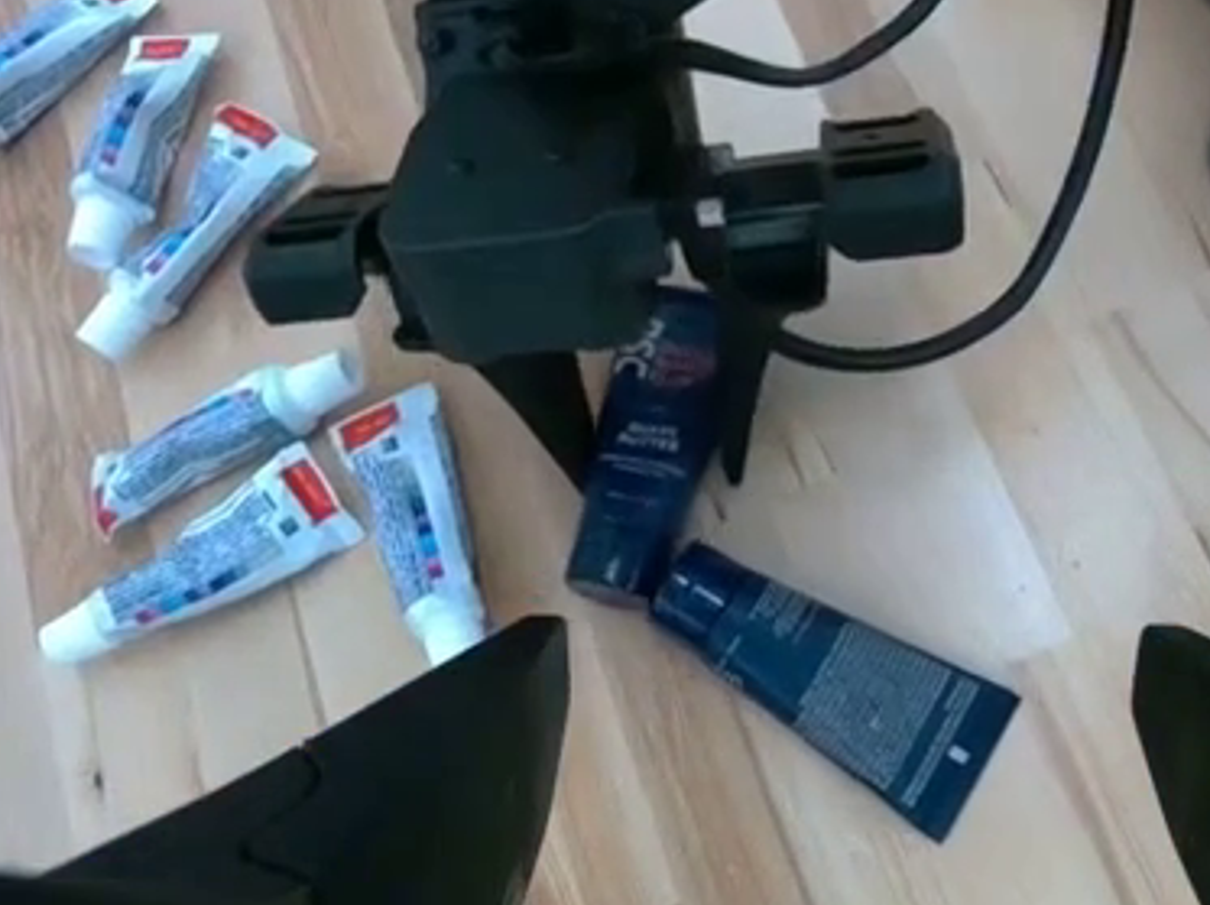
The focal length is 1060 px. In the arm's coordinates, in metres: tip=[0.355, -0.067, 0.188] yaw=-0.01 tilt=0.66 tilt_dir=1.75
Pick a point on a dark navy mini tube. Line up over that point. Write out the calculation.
Dark navy mini tube: at (906, 718)
Spot straight below the gripper: (891, 746)
Gap right in the image ≈ 0.005 m
Gap up in the image ≈ 0.007 m
Image right, in the arm's axes = (cos(yaw), sin(yaw)) = (cos(-0.01), sin(-0.01)) = (1.000, -0.010)
Image up, in the arm's axes = (-sin(yaw), cos(yaw)) = (0.010, 1.000)
Move = gap right × image right + gap up × image up = 0.005 × (1.000, -0.010) + 0.007 × (0.010, 1.000) = (0.005, 0.007) m
New position = tip + move = (0.355, -0.067) + (0.005, 0.007) = (0.360, -0.060) m
Distance to move = √(0.005² + 0.007²) = 0.009 m
Lined up before moving (within 0.02 m)? 0.009 < 0.02, so yes
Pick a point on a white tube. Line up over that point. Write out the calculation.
White tube: at (280, 527)
Spot straight below the gripper: (891, 746)
Gap right in the image ≈ -0.188 m
Gap up in the image ≈ 0.067 m
Image right, in the arm's axes = (cos(yaw), sin(yaw)) = (cos(-0.01), sin(-0.01)) = (1.000, -0.010)
Image up, in the arm's axes = (-sin(yaw), cos(yaw)) = (0.010, 1.000)
Move = gap right × image right + gap up × image up = -0.188 × (1.000, -0.010) + 0.067 × (0.010, 1.000) = (-0.187, 0.069) m
New position = tip + move = (0.355, -0.067) + (-0.187, 0.069) = (0.168, 0.002) m
Distance to move = √((-0.187)² + 0.069²) = 0.199 m
Lined up before moving (within 0.02 m)? 0.199 ≥ 0.02, so no
